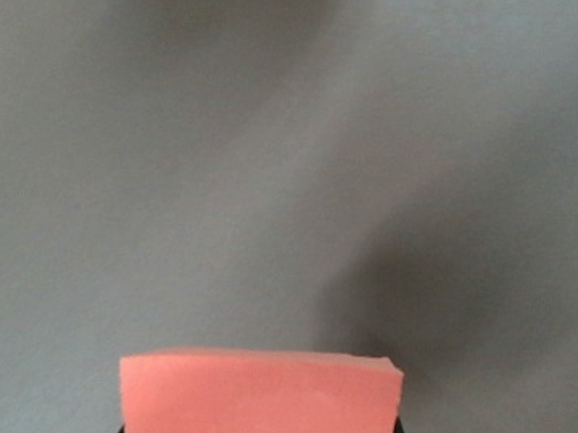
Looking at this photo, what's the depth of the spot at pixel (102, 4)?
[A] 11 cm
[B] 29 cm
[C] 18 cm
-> B
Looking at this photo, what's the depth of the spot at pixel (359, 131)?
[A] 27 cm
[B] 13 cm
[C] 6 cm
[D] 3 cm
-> A
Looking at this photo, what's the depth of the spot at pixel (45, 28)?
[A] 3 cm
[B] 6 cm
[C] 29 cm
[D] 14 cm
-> C
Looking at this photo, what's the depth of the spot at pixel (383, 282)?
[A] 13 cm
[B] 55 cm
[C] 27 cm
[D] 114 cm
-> C
